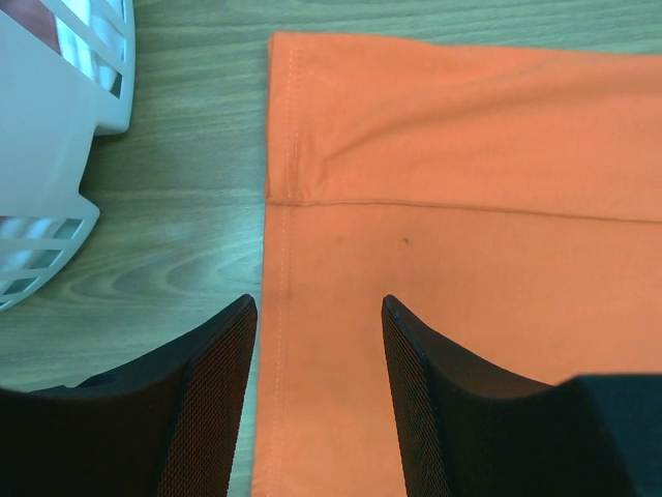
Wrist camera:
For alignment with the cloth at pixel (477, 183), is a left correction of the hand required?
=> nope
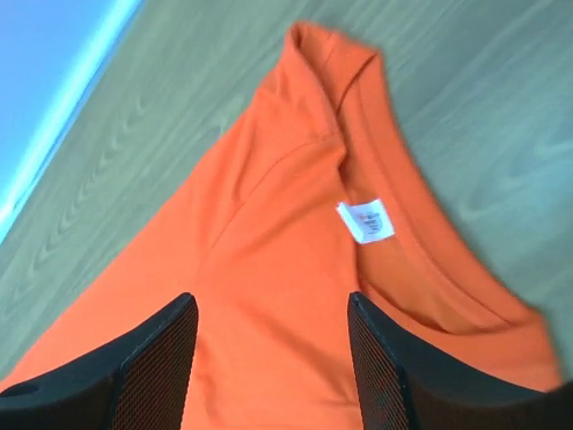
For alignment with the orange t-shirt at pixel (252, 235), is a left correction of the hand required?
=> yep
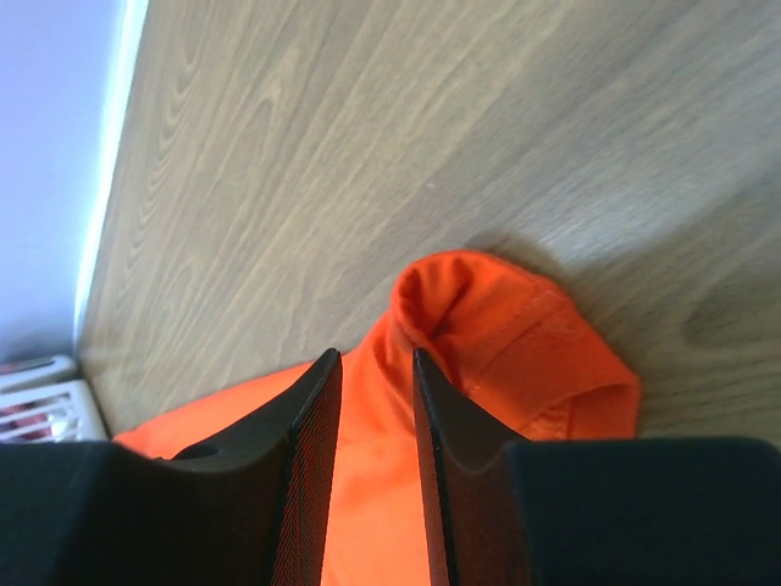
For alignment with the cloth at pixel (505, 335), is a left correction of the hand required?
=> nope
